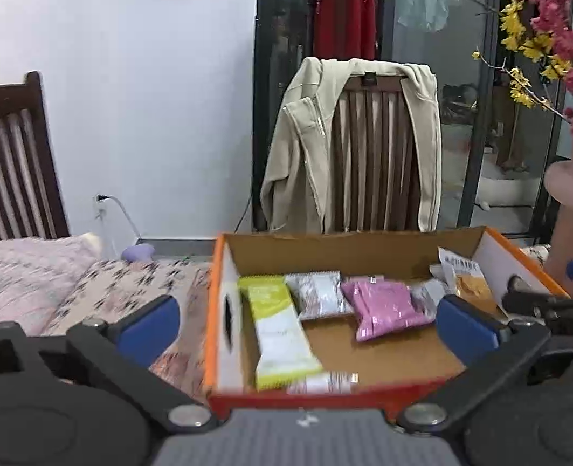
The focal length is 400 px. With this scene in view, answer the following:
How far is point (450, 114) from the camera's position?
2.020 metres

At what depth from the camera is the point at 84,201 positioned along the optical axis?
134.7cm

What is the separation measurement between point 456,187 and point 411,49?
79.0 centimetres

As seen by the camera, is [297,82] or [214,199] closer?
[297,82]

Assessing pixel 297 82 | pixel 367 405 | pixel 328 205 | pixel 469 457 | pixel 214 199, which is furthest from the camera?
pixel 214 199

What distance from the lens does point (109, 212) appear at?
146.8cm

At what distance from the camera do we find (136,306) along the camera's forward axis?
41.3 cm

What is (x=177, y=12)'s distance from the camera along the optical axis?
4.661ft

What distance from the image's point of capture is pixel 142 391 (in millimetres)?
68

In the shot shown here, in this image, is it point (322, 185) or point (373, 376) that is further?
point (322, 185)

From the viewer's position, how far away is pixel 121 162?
1.606 meters

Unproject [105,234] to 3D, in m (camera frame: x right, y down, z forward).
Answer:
(-0.693, 0.017, 1.436)

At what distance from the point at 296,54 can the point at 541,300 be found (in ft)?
5.285

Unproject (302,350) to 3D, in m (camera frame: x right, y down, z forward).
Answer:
(0.013, 0.102, 0.339)

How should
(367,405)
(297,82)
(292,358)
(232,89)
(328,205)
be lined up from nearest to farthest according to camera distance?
(367,405), (292,358), (297,82), (328,205), (232,89)

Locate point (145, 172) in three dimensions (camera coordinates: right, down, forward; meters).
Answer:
(-0.608, -0.252, 1.653)

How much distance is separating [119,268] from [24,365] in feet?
1.448

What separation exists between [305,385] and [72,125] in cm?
147.3

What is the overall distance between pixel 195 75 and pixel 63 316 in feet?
4.522

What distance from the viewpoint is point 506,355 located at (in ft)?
0.247

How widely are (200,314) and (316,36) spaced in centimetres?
106.0

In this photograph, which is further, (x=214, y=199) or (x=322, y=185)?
(x=214, y=199)

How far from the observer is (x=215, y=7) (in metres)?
1.449
